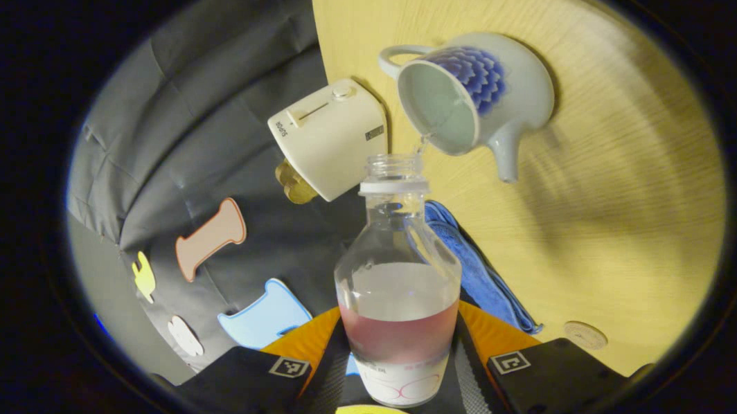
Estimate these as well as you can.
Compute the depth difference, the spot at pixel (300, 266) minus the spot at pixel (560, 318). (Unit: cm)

28.3

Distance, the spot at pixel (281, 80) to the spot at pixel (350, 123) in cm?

27.1

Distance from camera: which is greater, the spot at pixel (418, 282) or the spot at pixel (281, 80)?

spot at pixel (281, 80)

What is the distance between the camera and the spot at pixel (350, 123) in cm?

29.3

